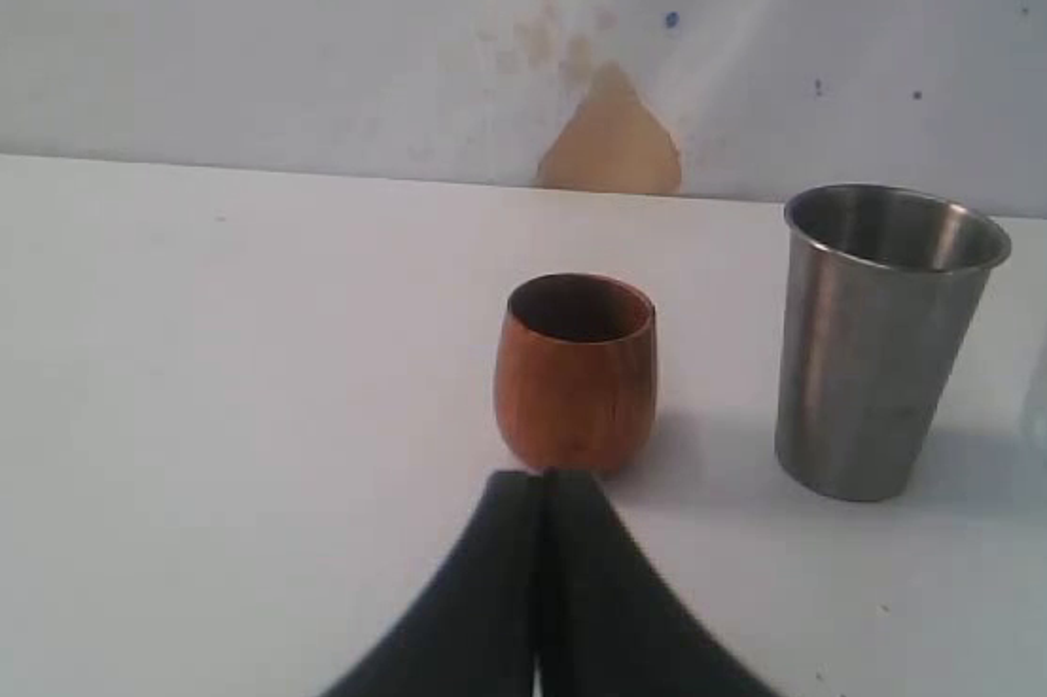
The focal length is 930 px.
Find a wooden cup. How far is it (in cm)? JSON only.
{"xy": [576, 374], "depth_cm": 37.5}
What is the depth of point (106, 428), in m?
0.433
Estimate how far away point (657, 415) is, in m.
0.458
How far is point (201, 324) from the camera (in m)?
0.520
